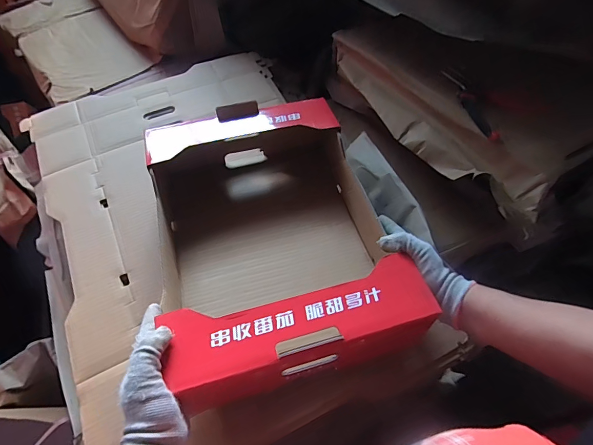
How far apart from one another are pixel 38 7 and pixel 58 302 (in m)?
0.929

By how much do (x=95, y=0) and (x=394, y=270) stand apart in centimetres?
115.6

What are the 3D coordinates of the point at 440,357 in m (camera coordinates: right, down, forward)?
(0.198, 0.185, 0.499)

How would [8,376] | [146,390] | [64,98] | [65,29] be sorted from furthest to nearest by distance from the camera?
[65,29] > [64,98] > [8,376] > [146,390]

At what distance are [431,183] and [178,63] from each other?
67.1cm

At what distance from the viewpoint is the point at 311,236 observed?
1.853 ft

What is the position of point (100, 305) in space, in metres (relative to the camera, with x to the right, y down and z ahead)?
(-0.278, 0.117, 0.513)

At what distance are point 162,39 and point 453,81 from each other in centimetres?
66.4

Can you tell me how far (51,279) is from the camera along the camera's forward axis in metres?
0.675

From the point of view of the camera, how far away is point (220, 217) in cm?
60.3

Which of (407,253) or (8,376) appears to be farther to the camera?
(8,376)

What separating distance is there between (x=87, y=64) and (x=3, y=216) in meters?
0.426

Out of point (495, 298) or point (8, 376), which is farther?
point (8, 376)

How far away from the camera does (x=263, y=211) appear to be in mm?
604

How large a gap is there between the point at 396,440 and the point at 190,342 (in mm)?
893

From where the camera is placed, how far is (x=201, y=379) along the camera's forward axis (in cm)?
34.7

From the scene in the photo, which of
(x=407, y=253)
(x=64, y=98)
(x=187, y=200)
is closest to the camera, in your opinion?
(x=407, y=253)

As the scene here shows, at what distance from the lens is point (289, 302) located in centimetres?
38.9

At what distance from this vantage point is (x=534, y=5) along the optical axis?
0.515m

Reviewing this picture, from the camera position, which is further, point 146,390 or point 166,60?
point 166,60

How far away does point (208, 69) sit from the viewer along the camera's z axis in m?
0.787

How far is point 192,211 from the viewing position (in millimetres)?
604

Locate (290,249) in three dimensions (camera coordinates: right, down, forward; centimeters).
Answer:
(-0.9, 4.1, 55.2)
